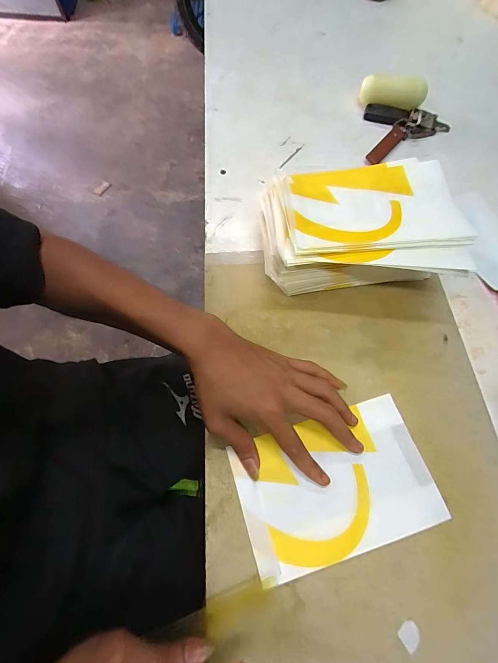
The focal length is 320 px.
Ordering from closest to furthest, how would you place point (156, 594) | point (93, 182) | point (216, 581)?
point (216, 581) < point (156, 594) < point (93, 182)

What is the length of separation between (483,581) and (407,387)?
16.3cm

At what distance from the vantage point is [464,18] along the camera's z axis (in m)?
0.563

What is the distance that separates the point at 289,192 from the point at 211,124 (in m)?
0.285

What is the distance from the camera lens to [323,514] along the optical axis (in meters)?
0.291

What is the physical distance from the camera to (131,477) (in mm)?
409

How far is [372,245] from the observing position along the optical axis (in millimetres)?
302

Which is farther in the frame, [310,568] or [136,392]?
[136,392]

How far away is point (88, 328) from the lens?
1.158 m

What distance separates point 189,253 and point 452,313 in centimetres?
103.4

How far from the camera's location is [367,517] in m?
0.290

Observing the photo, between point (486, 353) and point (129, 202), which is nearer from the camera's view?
point (486, 353)

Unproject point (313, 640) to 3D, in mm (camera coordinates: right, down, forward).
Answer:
(50, 241, 261)

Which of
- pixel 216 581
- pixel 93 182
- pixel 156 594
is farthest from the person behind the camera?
pixel 93 182

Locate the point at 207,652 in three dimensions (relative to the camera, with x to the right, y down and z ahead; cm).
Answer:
(-3.0, 22.8, 23.7)

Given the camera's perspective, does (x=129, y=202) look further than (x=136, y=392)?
Yes

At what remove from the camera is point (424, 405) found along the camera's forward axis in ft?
1.079

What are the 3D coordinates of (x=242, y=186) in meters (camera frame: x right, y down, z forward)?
(-0.009, -0.209, 0.450)

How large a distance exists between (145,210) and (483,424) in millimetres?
1408

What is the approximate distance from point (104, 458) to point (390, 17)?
905 mm

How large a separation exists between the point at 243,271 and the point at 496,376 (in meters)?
0.295

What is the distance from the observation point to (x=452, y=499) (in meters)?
0.297

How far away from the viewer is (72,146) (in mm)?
1686
